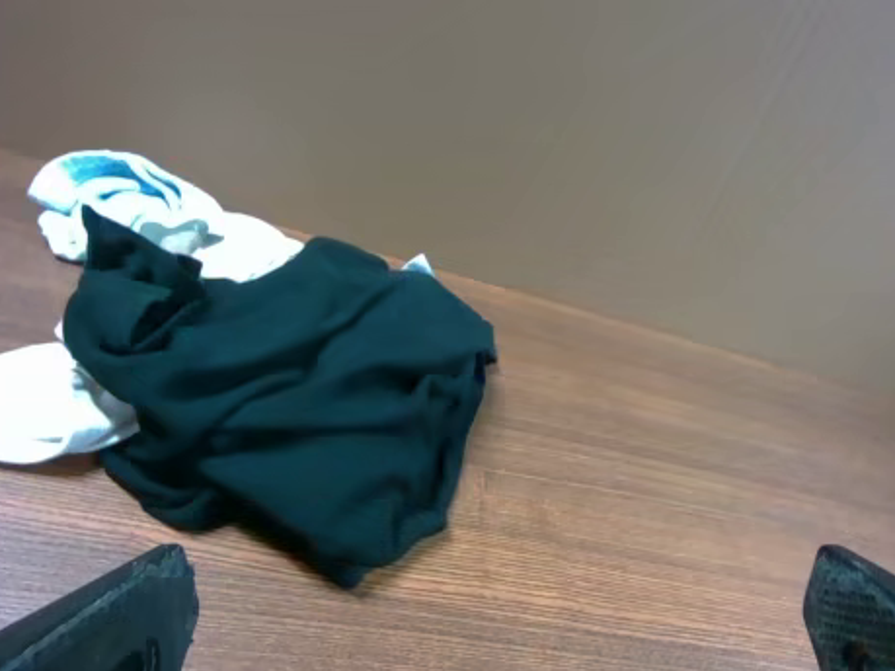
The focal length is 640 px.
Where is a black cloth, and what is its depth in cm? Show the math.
Pixel: (299, 373)
Edges: (64, 330), (462, 450)
Apparent span = sqrt((462 - 64)**2 + (450 - 330)**2) = 416 px
Real span ~ 21.2 cm
Distance = focal length * real span / apparent span = 640 * 21.2 / 416 = 32.6 cm
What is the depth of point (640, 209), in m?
0.60
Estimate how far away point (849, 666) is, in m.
0.08
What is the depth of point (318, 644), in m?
0.26
